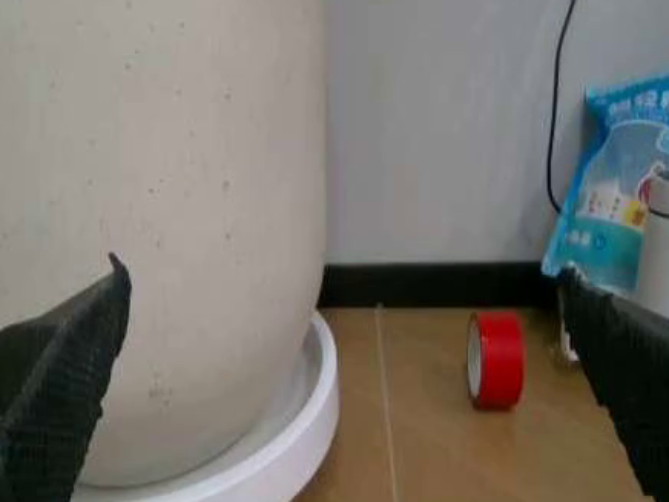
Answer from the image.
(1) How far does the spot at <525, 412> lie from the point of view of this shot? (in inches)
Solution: About 25.4 in.
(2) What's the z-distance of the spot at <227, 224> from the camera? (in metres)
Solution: About 0.348 m.
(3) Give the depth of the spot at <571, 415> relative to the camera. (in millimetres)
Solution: About 636 mm.
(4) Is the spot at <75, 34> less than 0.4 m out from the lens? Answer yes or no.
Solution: Yes.
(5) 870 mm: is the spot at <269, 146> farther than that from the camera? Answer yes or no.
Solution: No.
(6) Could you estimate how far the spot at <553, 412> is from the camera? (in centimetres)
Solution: About 64.4 cm.
